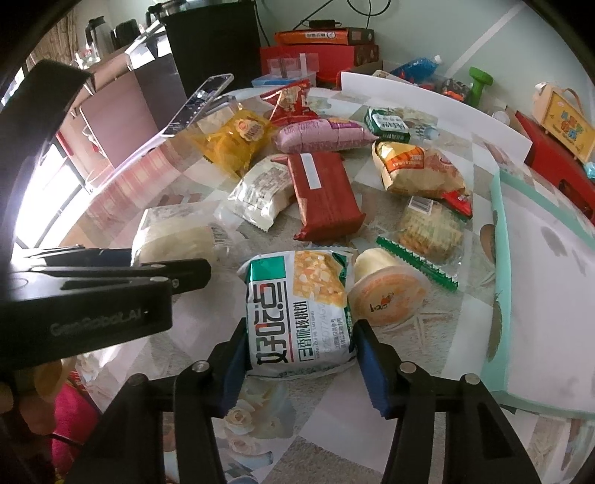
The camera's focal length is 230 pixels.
**i need the depth for the spot at pixel <391, 324>
(in metres) Just the number.**
0.131

**Need to know the nearer one: the spot at pixel <354, 412> or the spot at pixel <181, 333>.**
spot at pixel <354, 412>

**Range to the spot at pixel <199, 394> (metres)? Just the number.**
0.060

**From this vantage point, how far off is the spot at pixel <243, 343> (metres)? Just the number.**
0.096

